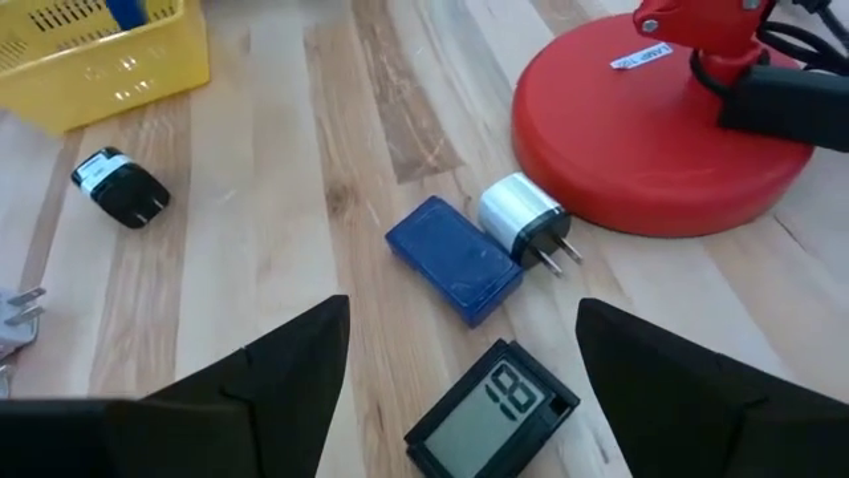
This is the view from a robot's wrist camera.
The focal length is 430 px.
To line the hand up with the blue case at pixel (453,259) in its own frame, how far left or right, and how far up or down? Shift 0.002 meters right and 0.023 meters down.
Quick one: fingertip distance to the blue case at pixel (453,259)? 0.094 meters, roughly.
